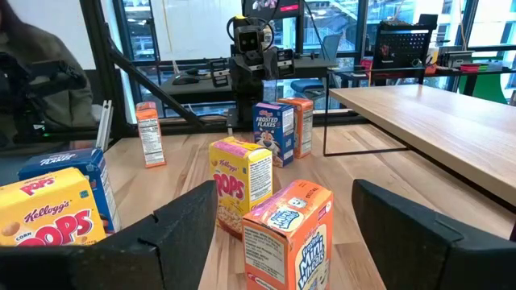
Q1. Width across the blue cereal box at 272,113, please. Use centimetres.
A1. 8.1 centimetres

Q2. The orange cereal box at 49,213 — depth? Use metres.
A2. 0.238 metres

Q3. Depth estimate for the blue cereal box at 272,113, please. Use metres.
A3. 0.499 metres

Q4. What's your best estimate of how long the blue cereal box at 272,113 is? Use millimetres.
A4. 129 millimetres

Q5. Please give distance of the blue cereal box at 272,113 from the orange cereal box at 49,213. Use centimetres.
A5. 36.0 centimetres

